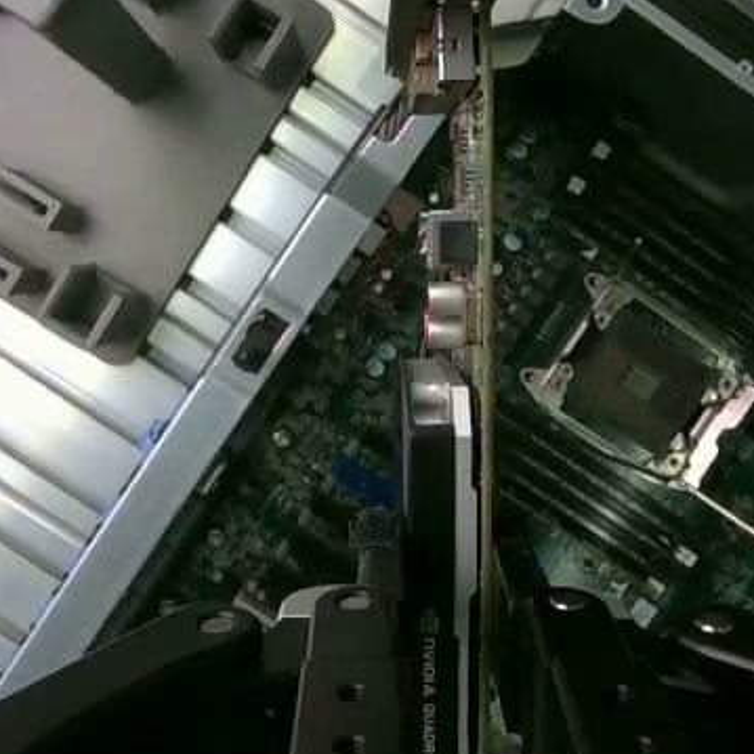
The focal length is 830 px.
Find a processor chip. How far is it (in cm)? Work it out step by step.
Pixel: (639, 385)
Edges: (584, 350), (687, 423)
Size in the image = √((687 - 584)² + (423 - 350)²) = 126 px
True size ≈ 6.3 cm
Distance from the camera = focal length × true size / size in the image = 830 × 6.3 / 126 = 41.5 cm
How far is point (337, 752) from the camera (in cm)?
7.4
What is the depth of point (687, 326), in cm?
40.6
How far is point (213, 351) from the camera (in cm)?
41.9
